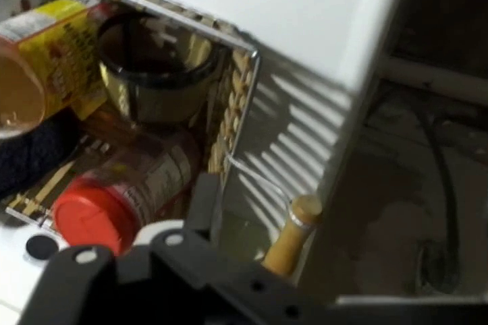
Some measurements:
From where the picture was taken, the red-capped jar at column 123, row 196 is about 14.9 inches away.
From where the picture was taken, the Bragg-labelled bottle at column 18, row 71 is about 12.8 inches away.
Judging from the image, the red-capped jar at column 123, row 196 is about 5.3 inches long.
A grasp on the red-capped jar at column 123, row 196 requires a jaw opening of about 2.5 inches.
